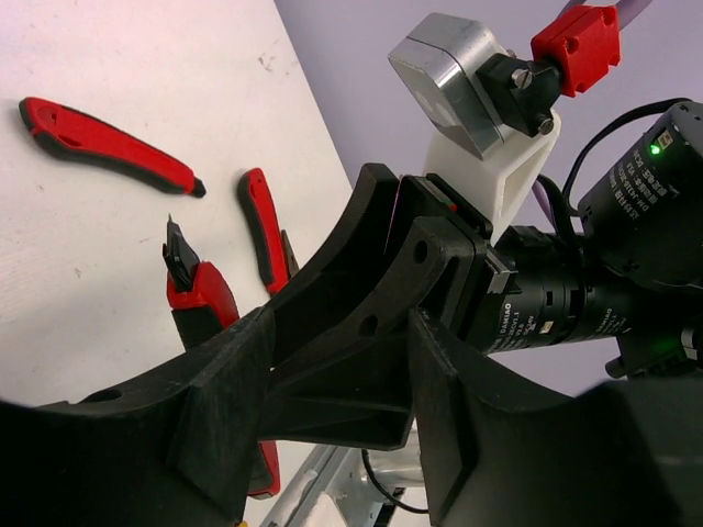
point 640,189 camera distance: 158 mm
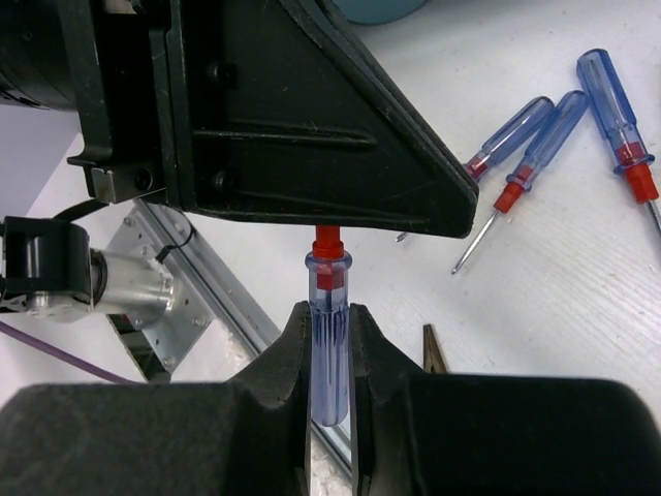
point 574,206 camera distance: 295 mm
